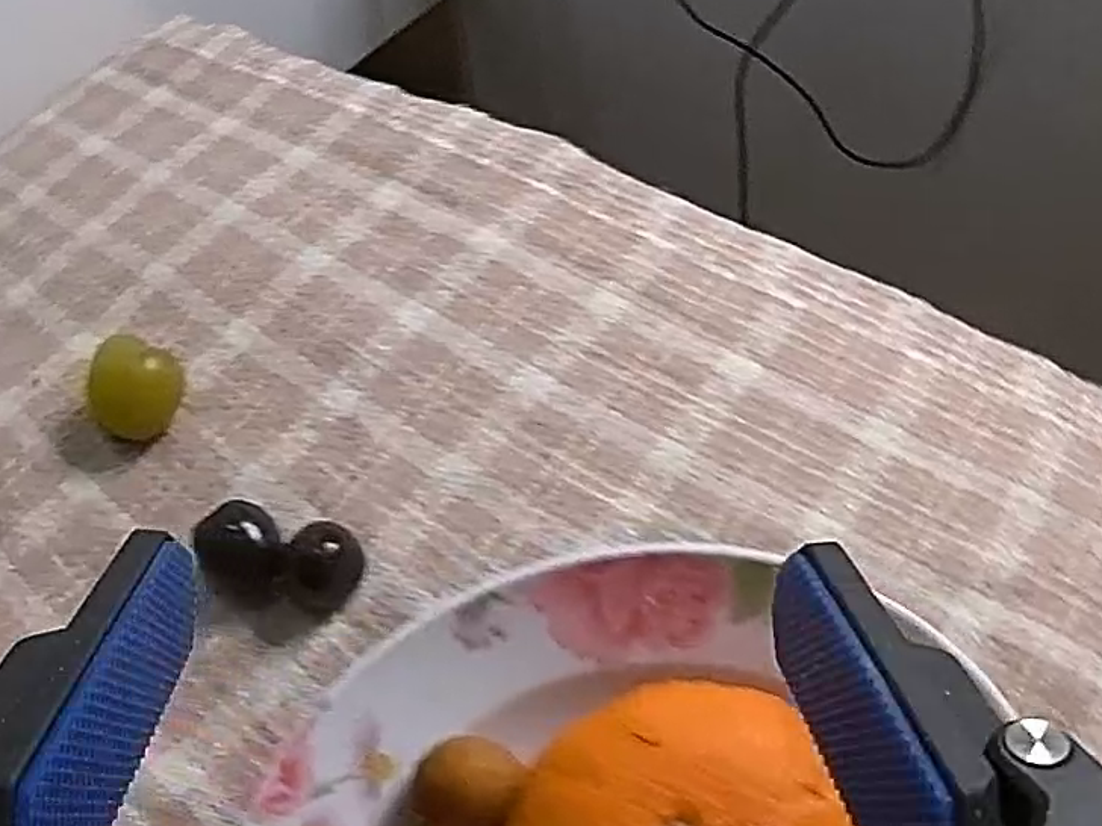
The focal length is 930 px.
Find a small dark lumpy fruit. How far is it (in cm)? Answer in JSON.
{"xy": [239, 549], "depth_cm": 23.6}
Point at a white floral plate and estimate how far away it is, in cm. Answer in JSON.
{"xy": [509, 631], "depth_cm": 20.1}
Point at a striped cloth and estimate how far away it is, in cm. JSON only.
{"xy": [450, 338], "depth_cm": 29.7}
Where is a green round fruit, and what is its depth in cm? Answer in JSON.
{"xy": [130, 385], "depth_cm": 27.4}
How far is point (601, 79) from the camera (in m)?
0.671
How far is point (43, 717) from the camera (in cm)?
7.5
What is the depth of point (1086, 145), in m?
0.457
